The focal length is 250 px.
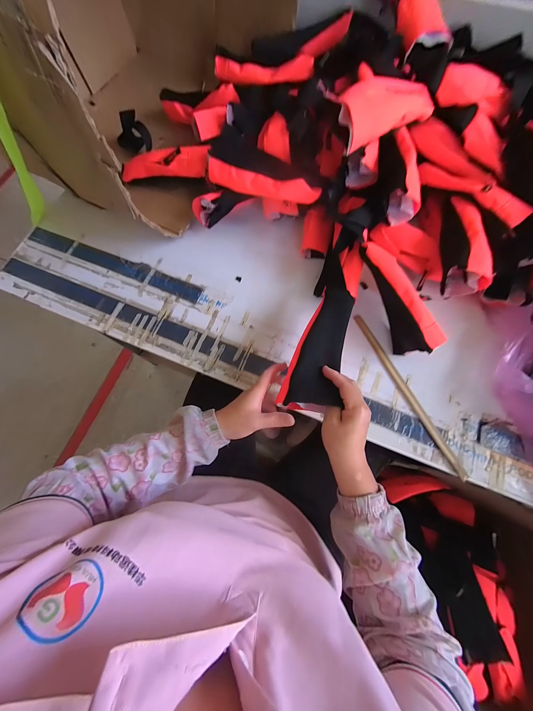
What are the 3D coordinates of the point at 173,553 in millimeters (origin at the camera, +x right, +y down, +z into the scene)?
(-83, 177, 225)

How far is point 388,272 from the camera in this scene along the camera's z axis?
440 mm

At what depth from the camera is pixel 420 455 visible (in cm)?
44.7

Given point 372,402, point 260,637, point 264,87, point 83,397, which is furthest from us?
point 83,397

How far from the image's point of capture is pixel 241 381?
0.493 m

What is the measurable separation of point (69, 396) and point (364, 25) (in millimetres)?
1765

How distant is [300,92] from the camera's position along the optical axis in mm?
490

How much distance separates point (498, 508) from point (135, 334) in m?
1.116

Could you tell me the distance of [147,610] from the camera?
18.9cm

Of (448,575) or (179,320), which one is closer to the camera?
(179,320)

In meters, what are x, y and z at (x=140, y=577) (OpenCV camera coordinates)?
(-0.100, 0.176, 0.199)

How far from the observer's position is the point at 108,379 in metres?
1.230

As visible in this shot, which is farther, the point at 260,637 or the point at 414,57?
the point at 414,57

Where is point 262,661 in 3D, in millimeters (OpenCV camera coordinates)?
(-3, 226, 186)

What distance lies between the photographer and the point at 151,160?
0.564m

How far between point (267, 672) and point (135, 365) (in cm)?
126.5

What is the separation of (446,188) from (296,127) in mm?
318

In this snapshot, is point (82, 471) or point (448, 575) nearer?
point (82, 471)

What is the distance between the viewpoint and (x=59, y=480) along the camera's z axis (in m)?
0.297

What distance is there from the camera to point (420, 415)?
0.462m

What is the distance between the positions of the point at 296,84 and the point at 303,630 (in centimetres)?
80.9

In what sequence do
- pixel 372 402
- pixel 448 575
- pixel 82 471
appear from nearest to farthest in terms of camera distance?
pixel 82 471 → pixel 372 402 → pixel 448 575

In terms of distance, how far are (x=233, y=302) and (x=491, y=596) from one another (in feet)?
3.341
